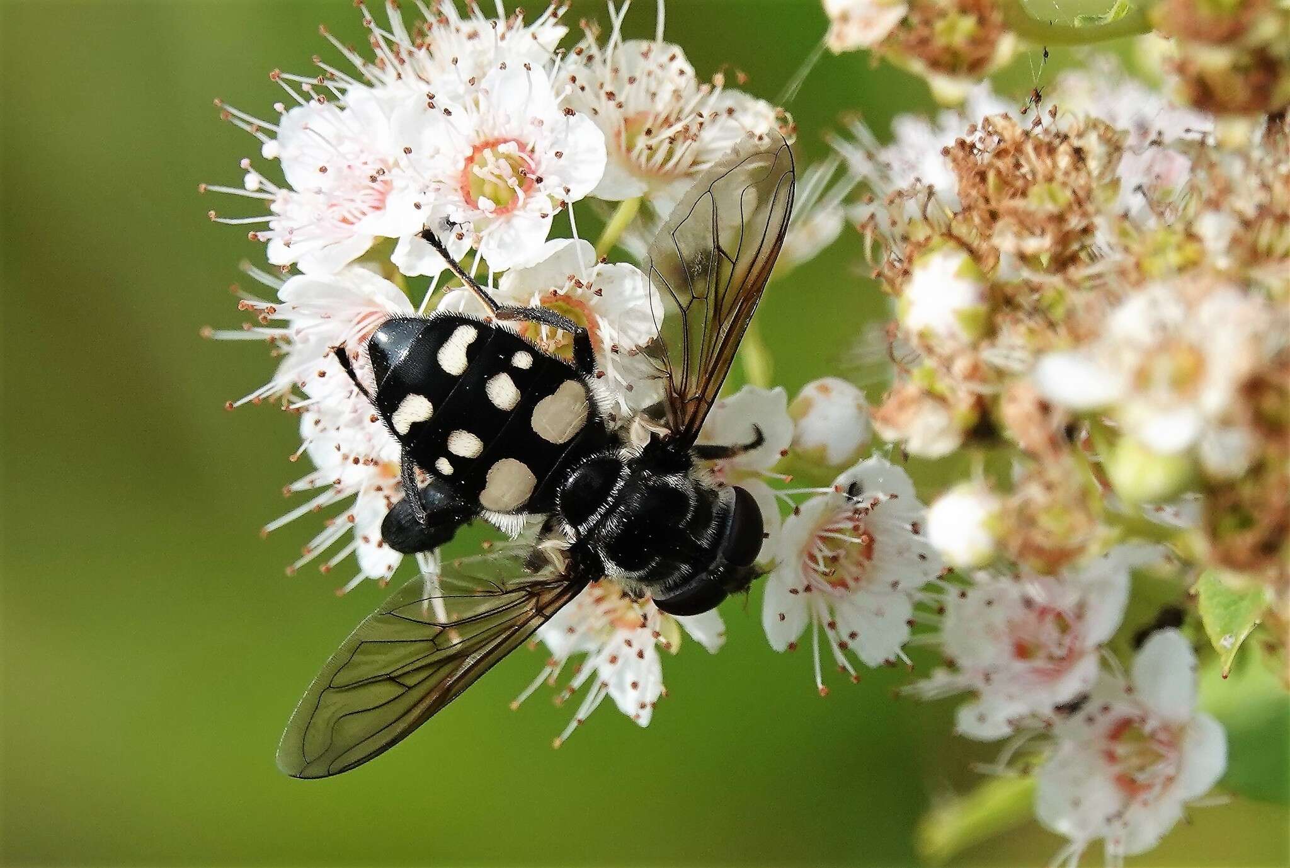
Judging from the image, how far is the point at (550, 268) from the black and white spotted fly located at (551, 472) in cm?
0.6 centimetres

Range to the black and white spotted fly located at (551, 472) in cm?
5.8 centimetres

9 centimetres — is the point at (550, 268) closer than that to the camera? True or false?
True

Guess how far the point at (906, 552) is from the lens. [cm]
6.2 centimetres

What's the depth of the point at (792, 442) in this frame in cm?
6.1 centimetres

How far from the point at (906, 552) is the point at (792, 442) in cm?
0.5 centimetres

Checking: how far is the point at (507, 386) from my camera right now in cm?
5.6 centimetres

